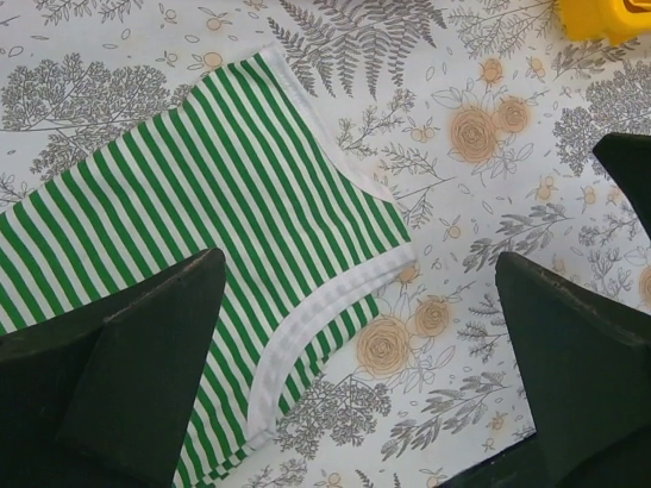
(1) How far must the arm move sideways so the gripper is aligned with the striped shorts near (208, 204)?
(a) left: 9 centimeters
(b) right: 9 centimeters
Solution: a
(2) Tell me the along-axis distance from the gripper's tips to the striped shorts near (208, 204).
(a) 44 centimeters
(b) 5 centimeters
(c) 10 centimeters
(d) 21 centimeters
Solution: c
